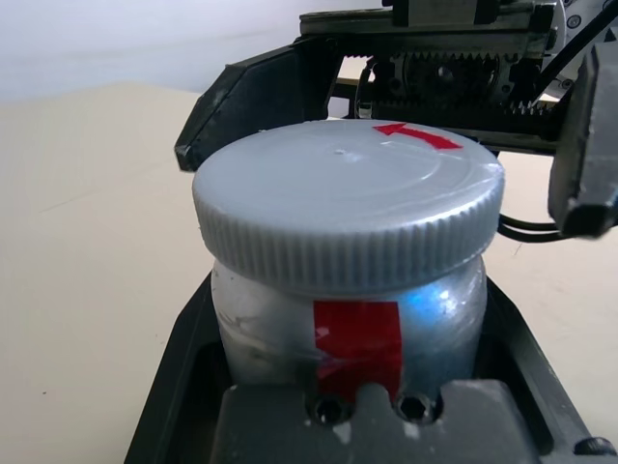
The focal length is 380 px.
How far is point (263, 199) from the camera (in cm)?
6.8
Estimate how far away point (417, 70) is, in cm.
13.6
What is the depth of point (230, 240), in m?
0.067
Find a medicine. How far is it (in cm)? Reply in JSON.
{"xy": [349, 231], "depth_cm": 6.0}
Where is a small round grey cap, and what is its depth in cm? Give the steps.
Location: (346, 208)
Endpoints: (196, 207), (499, 207)
Apparent size = 499 - 196 = 303 px
Real size ~ 5.6 cm
Depth = focal length * real size / apparent size = 380 * 5.6 / 303 = 7.0 cm
